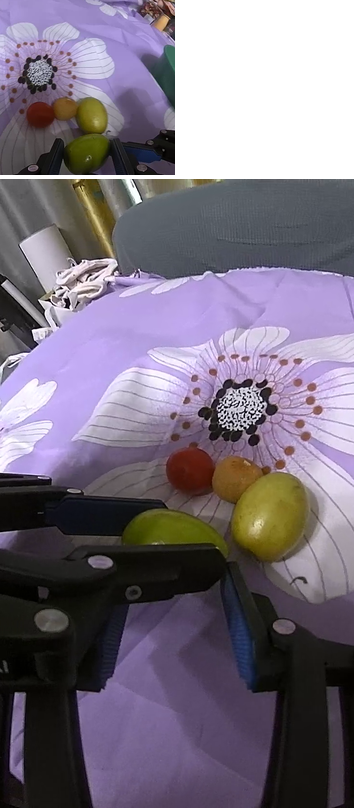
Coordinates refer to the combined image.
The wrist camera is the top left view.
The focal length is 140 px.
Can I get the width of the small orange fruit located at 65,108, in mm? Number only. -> 27
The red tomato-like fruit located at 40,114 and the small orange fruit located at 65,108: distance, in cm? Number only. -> 2.7
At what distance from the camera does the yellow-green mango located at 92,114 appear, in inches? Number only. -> 5.6
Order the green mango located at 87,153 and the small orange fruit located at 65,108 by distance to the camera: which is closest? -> green mango
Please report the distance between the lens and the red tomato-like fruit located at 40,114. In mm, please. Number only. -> 129
